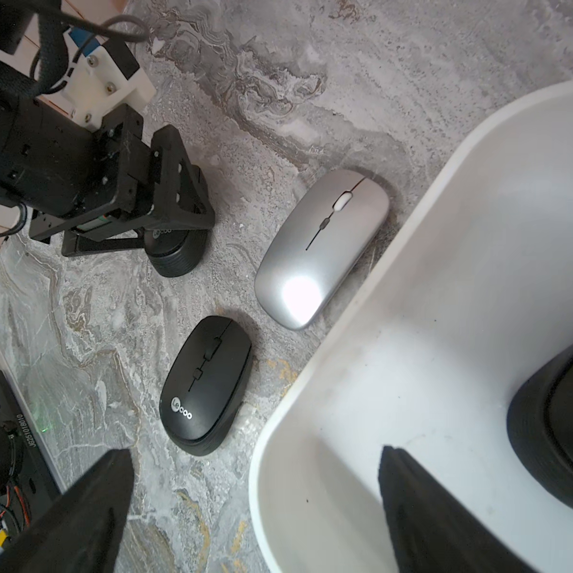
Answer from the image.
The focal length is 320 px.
Estimate how far the black mouse at (x=211, y=368) sits to the left or right of the gripper tips. Give it in m. Count right as positive. -0.035
How far must I push the gripper forward so the fingertips line up with the black mouse at (x=211, y=368) (m)? 0.115
